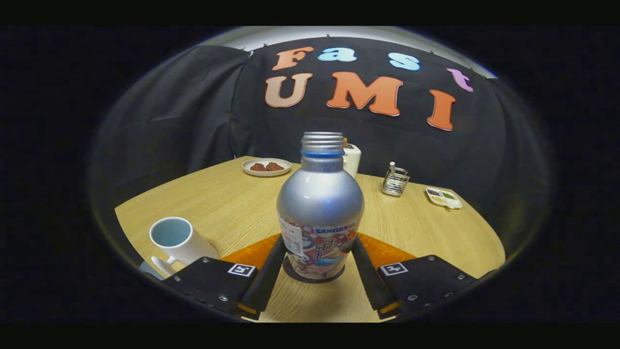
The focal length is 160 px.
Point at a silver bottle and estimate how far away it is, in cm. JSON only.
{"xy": [319, 198], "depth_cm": 9.7}
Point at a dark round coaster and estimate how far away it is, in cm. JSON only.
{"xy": [287, 269], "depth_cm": 19.3}
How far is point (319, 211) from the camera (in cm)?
9.6
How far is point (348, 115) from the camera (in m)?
0.73
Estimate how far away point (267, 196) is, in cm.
44.7
